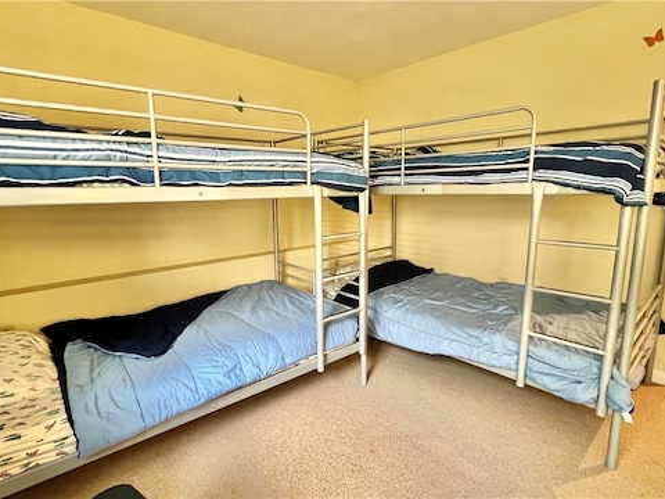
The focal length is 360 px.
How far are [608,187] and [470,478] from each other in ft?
4.95

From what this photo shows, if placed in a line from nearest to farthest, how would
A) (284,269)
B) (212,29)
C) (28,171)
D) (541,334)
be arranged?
(28,171) < (541,334) < (212,29) < (284,269)

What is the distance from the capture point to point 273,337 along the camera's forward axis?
2192mm

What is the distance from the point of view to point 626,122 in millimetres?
2551

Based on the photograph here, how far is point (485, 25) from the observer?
2.80 m

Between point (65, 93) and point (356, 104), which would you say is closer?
point (65, 93)

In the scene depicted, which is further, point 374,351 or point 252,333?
point 374,351

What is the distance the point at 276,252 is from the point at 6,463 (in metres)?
2.37

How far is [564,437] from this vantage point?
2.08m

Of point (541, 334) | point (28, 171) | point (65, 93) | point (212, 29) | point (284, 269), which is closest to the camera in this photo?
point (28, 171)

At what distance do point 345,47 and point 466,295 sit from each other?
7.62ft

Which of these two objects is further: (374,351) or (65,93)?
(374,351)

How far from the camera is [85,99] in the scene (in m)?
2.36

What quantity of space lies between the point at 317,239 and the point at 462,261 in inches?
76.4

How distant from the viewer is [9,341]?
1.85 metres

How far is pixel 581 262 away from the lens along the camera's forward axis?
2.88m

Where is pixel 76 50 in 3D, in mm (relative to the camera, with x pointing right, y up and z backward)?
(-1686, 1309, -2313)

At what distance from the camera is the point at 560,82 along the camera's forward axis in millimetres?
2791

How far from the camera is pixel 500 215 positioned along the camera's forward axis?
326cm

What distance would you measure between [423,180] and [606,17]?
171cm

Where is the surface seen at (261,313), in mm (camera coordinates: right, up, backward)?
(-515, -460, -2563)

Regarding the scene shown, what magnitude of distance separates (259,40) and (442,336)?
266cm

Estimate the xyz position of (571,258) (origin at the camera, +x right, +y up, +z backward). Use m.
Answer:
(1.88, -0.07, -2.92)
